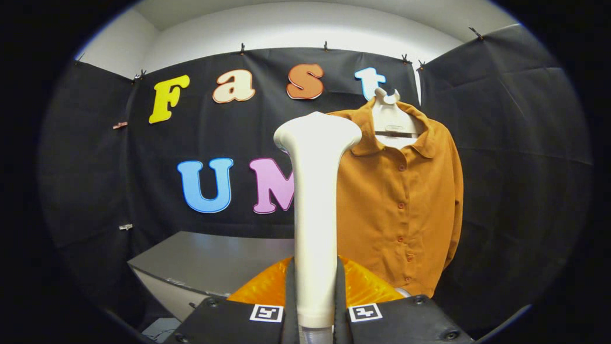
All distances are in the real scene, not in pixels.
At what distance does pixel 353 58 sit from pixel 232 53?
750 mm

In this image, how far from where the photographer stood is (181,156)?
2.933ft

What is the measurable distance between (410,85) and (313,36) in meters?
0.746

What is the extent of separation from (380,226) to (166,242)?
0.674m

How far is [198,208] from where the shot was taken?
36.40 inches

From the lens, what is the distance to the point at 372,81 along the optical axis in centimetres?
98.3

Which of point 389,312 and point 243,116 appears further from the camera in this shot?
point 243,116

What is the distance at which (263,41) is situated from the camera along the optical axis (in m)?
0.921

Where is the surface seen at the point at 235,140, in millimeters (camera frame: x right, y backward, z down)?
(-363, -935, -188)

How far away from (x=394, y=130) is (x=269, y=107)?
2.353ft

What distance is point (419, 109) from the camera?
1041 millimetres

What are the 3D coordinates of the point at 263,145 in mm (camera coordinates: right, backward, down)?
(-217, -954, -154)

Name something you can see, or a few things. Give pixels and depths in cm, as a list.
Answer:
- upright garment steamer [316,192]: 13.4 cm
- tabletop [202,256]: 44.6 cm
- hanging orange shirt [401,204]: 40.9 cm

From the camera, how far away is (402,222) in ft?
1.341

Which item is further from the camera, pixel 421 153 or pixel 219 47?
pixel 219 47

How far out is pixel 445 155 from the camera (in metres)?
0.414

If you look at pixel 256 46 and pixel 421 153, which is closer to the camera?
pixel 421 153

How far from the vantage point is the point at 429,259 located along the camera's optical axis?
0.403 metres
